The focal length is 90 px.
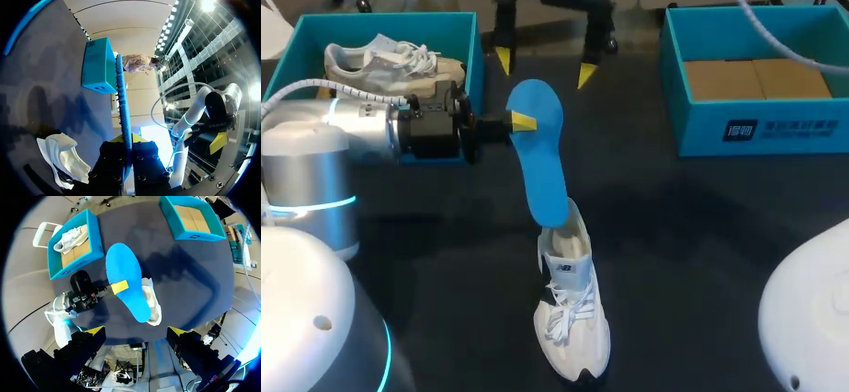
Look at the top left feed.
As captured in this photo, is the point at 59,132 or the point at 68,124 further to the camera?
the point at 68,124

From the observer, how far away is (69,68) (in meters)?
0.287

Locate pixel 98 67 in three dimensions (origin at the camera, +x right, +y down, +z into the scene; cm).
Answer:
(-15.5, -16.3, 39.2)

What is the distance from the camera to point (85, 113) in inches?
17.00

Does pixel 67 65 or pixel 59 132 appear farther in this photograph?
pixel 67 65

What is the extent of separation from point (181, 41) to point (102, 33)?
16.131 ft

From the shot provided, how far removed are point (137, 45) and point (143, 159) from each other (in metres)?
2.558

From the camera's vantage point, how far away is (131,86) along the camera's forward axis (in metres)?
2.561

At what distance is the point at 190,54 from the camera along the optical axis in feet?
11.341

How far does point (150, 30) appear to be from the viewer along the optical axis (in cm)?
146.5

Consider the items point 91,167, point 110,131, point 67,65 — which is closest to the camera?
point 67,65

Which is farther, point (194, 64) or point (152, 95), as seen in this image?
point (194, 64)

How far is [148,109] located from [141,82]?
2.881 feet

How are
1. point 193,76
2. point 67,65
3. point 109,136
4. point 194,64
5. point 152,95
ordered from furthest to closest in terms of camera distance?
point 193,76
point 194,64
point 152,95
point 109,136
point 67,65

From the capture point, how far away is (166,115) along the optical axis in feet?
21.571

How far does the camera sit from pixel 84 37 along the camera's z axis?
1.188 feet

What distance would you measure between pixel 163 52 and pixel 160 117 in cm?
602.3

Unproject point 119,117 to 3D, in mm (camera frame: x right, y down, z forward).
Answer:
(-296, 471, 2297)

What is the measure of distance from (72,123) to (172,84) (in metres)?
6.400

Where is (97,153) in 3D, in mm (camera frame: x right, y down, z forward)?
(-222, 370, 482)

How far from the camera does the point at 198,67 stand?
321.1 centimetres

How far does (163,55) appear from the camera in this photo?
6.034 metres

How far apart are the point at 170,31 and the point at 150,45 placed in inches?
151.40
